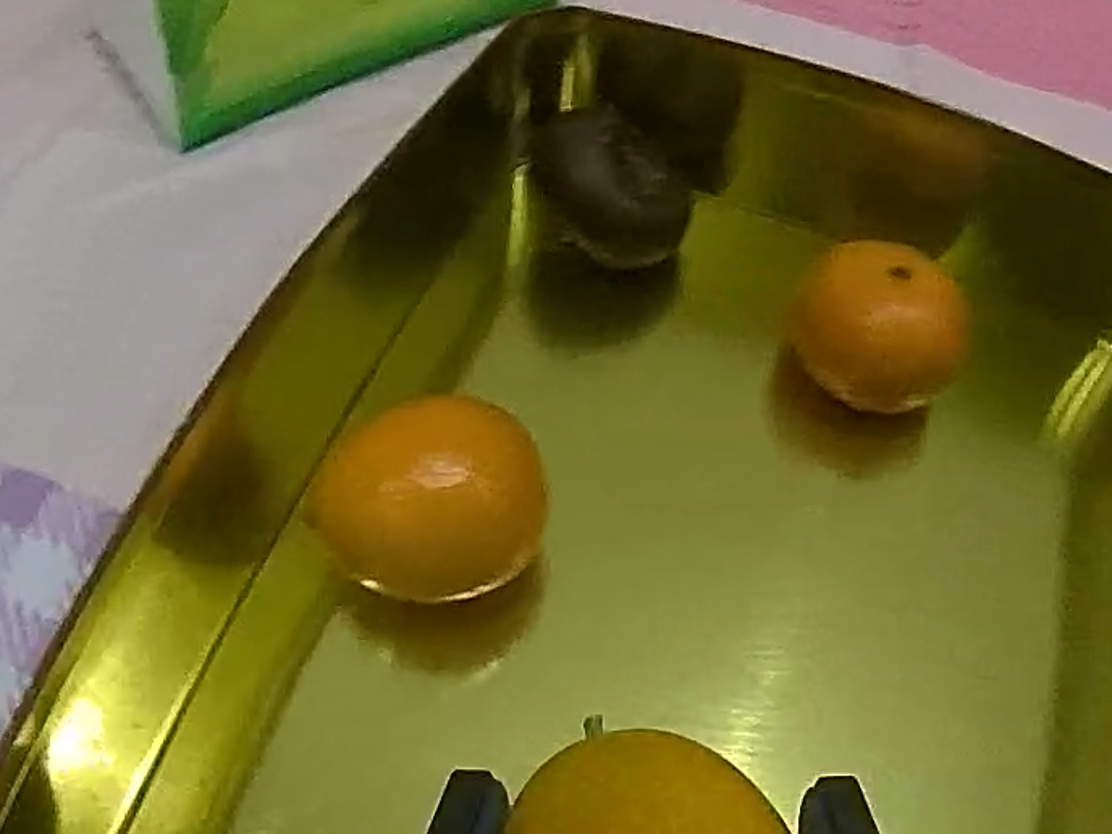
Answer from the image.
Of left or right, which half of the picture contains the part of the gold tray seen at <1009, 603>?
right
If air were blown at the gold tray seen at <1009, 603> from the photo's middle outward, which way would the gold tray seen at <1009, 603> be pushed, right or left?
right
